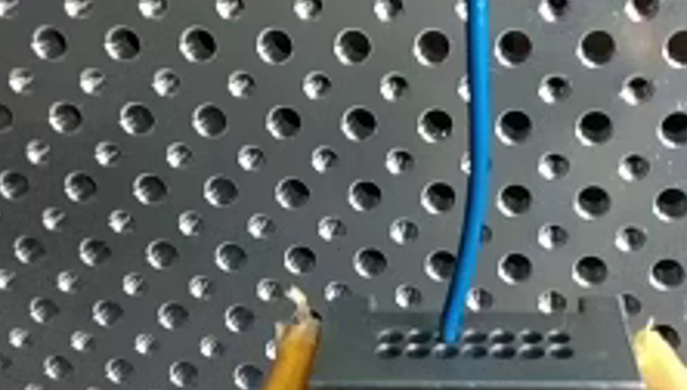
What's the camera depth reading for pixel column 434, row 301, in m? 0.258 meters, roughly.
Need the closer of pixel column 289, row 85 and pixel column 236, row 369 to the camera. Pretty sure it's pixel column 289, row 85.
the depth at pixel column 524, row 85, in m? About 0.227 meters from the camera.
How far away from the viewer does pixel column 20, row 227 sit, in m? Close to 0.281 meters.
